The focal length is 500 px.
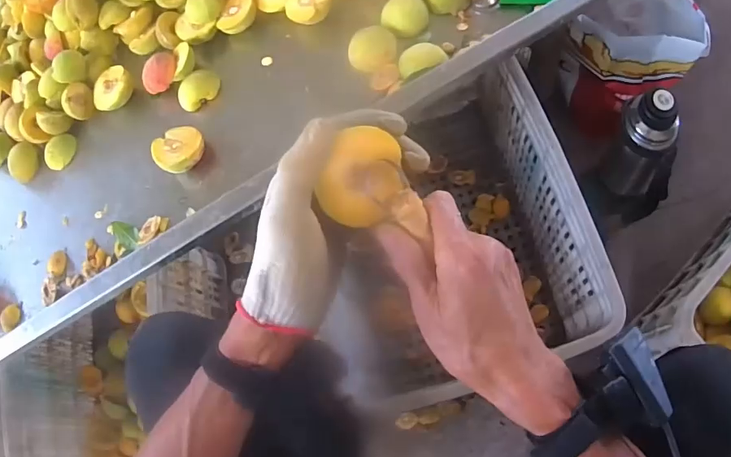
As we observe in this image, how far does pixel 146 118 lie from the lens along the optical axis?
0.629 metres

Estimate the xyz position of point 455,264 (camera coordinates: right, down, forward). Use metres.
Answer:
(0.054, 0.022, 0.299)

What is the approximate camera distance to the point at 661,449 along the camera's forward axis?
0.275m

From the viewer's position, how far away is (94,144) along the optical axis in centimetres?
62.9

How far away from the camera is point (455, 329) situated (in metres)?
0.299

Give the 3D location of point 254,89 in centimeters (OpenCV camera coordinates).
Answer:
(-14.0, -17.2, 59.8)

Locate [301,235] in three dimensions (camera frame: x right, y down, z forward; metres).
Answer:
(-0.038, 0.004, 0.293)

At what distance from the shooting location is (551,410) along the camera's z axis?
28.7 centimetres

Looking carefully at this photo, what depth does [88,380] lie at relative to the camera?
0.913 metres

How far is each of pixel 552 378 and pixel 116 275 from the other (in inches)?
17.10

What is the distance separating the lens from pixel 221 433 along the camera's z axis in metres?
0.329

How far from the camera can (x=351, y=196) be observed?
312 millimetres

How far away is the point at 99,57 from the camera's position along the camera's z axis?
647 mm
